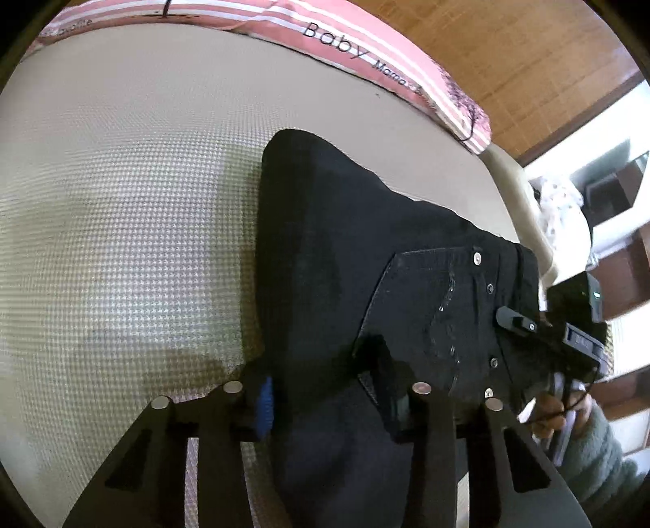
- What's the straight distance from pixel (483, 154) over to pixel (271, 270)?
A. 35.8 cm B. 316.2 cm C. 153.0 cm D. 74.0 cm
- D
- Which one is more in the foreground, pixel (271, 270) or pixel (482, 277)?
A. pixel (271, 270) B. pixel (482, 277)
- A
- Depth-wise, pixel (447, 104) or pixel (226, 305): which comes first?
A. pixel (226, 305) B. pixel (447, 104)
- A
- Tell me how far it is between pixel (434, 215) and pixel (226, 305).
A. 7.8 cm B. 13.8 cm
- B
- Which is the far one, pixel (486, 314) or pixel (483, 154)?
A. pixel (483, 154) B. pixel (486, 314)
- A
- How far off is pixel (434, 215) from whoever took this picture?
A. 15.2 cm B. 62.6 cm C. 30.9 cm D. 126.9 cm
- A
